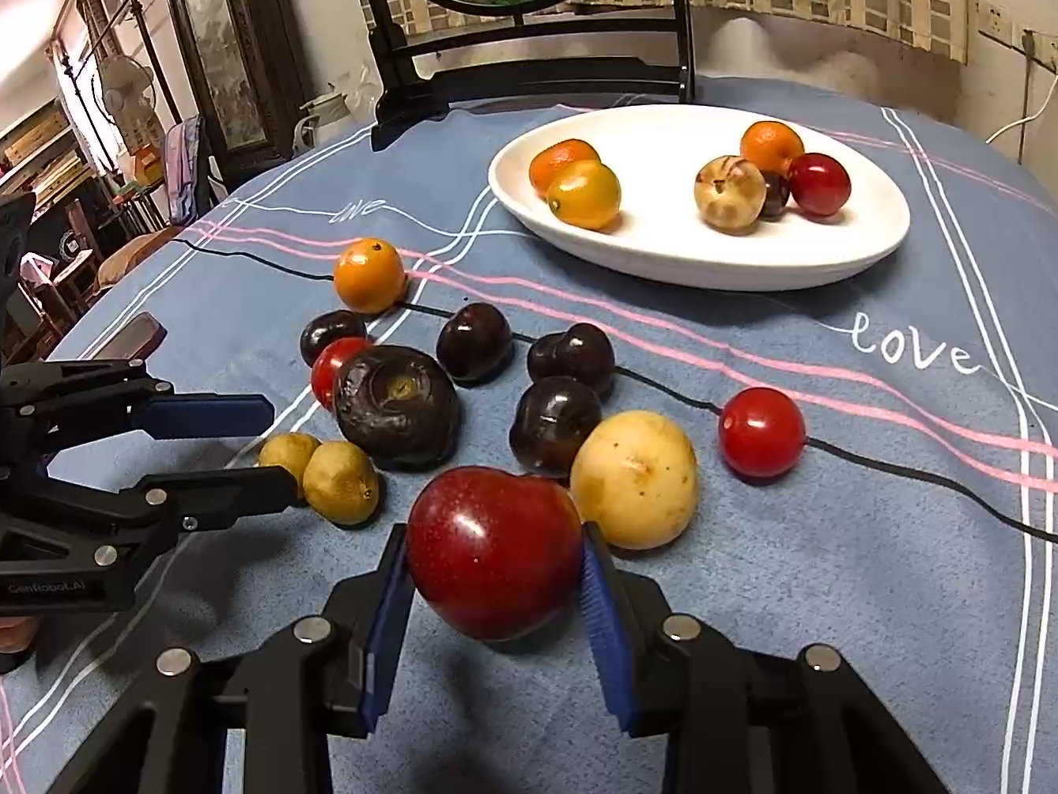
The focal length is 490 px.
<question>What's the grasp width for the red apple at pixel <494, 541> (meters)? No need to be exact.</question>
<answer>I'd put it at 0.04 meters.</answer>
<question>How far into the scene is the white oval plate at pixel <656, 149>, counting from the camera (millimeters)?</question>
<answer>309 millimeters or so.</answer>
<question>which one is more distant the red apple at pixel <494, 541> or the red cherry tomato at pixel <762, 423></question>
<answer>Farther: the red cherry tomato</answer>
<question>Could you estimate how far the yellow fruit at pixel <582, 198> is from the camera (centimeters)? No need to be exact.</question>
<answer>That's 22 centimeters.</answer>
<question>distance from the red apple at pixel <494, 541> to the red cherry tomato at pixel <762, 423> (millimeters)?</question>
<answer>Roughly 89 millimeters in a straight line.</answer>
